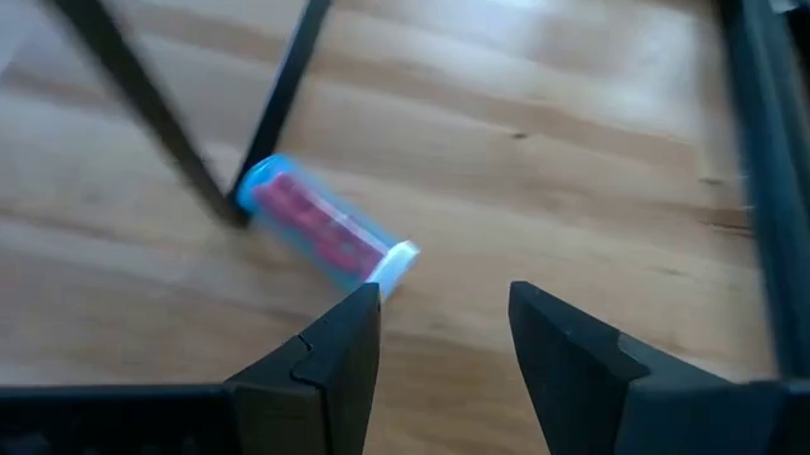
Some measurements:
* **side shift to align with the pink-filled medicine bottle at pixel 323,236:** Left by 0.040 meters
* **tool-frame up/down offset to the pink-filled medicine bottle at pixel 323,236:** Up by 0.005 meters
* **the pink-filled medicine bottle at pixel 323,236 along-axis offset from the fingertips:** 0.031 meters
